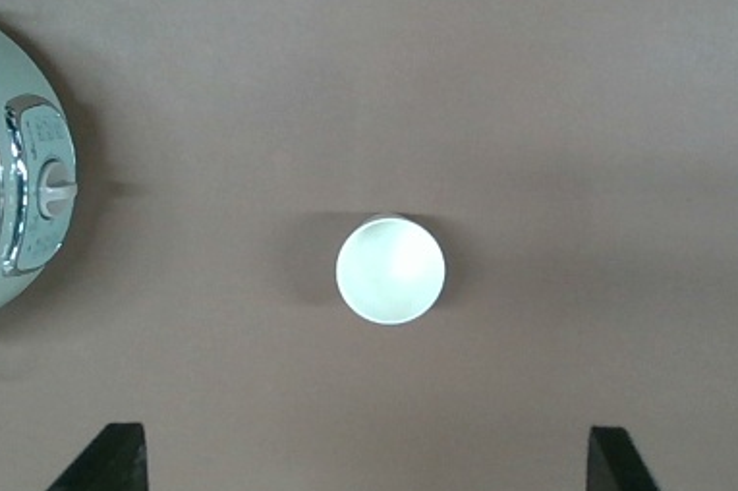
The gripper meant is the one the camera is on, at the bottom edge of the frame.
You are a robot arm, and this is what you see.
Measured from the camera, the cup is twenty-one inches away.
